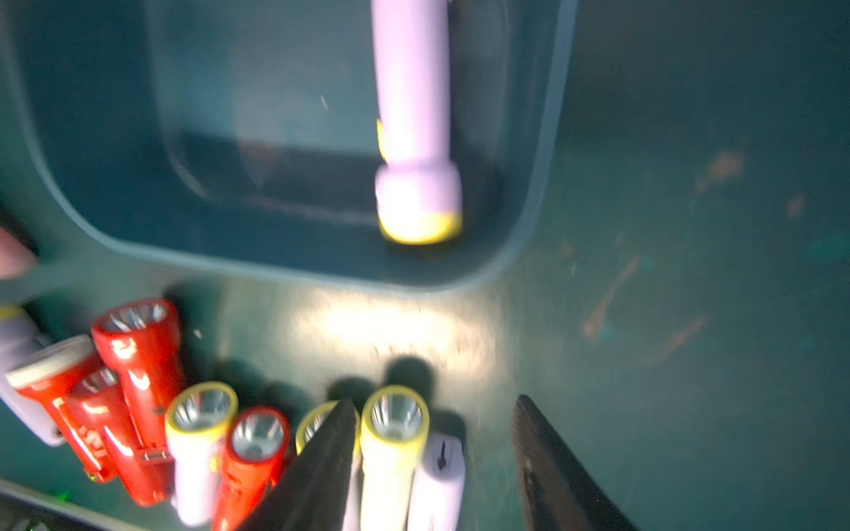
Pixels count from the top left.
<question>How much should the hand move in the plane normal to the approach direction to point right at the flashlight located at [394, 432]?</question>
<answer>Left by 2.4 cm and down by 9.9 cm</answer>
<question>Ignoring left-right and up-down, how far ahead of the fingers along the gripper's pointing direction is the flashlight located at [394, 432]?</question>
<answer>6.7 cm</answer>
